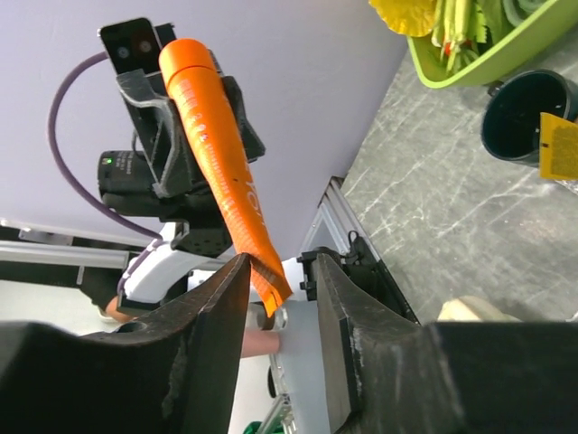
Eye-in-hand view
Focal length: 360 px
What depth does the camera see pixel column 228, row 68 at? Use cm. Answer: 66.2 centimeters
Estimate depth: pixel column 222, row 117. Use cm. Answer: 17.1 centimeters
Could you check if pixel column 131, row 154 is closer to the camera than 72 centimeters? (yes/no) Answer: yes
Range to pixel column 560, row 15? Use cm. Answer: 36.1 centimeters
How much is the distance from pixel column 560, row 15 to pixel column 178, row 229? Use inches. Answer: 18.4 inches
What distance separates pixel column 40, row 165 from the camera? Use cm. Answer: 68.4 centimeters
